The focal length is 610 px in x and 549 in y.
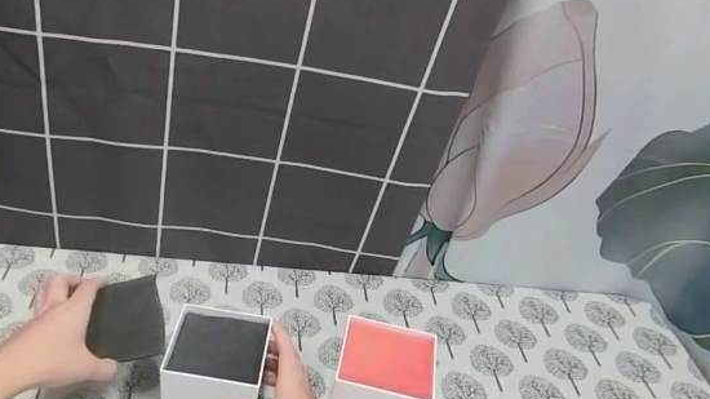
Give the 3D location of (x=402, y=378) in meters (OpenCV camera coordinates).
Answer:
(0.042, 0.185, 0.569)

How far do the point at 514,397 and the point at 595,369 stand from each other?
4.78 inches

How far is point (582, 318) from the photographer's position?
808 millimetres

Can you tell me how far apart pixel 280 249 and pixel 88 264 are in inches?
9.33

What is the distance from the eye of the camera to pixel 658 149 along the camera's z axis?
0.75m

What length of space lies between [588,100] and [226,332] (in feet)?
1.51

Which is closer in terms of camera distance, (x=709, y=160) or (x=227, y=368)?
(x=227, y=368)

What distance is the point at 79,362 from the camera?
17.78 inches

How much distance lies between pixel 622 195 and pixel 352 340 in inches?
15.64

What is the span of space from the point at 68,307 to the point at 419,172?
1.311ft

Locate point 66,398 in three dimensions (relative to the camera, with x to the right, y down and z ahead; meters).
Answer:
(-0.281, 0.217, 0.556)

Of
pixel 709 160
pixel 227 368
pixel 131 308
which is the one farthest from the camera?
pixel 709 160

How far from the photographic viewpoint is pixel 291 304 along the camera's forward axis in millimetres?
730

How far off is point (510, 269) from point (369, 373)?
31.7cm

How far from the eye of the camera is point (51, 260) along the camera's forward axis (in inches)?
27.43

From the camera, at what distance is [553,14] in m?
0.61

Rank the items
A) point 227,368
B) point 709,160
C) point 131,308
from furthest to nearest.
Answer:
point 709,160
point 227,368
point 131,308

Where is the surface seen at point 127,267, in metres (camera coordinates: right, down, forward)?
(-0.279, 0.093, 0.711)

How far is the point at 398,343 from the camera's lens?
0.60 m

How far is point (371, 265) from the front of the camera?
78.7cm

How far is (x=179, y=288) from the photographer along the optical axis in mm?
714
